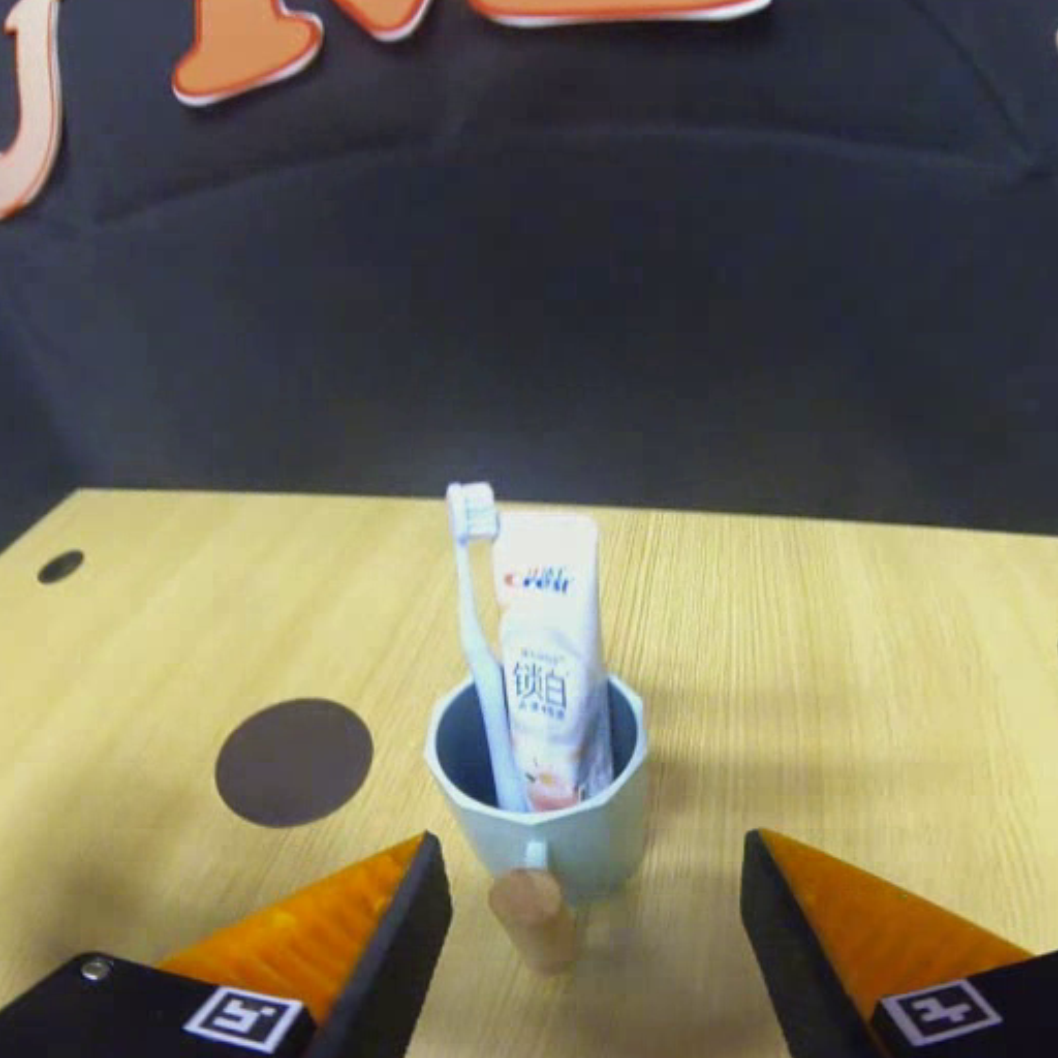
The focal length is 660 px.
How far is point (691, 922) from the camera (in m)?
0.231
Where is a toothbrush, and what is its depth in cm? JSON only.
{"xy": [470, 499], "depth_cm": 22.7}
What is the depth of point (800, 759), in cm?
29.7
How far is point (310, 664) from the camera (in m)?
0.377
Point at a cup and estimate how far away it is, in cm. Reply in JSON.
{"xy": [581, 844], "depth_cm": 20.7}
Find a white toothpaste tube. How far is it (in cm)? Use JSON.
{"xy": [544, 544], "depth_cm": 20.6}
